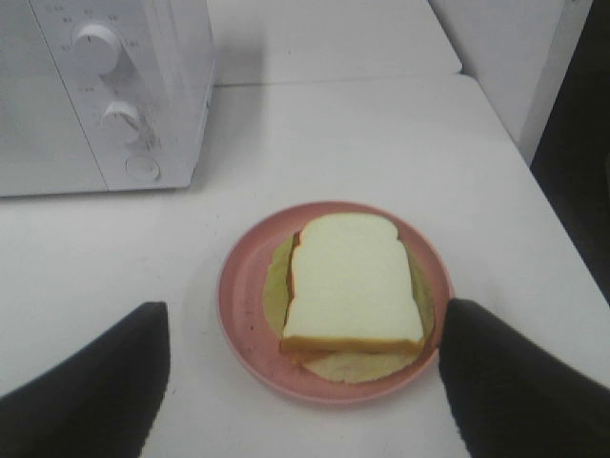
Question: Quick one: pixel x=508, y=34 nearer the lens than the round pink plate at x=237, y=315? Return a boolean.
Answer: False

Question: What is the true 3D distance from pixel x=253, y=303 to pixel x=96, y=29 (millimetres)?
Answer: 274 millimetres

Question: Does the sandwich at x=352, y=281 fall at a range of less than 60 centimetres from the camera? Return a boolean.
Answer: True

